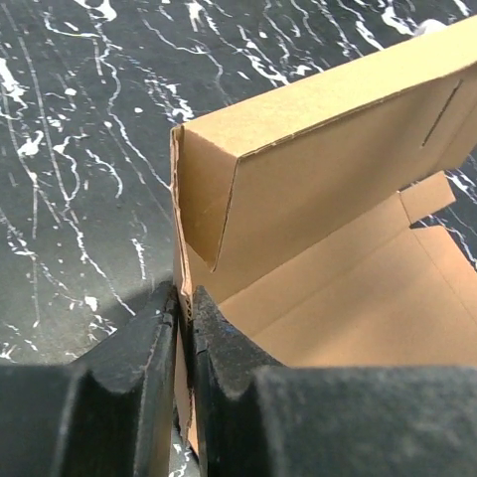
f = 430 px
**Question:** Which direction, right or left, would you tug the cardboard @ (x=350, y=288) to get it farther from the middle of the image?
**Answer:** right

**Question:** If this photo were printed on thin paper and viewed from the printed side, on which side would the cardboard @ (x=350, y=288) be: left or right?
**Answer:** right

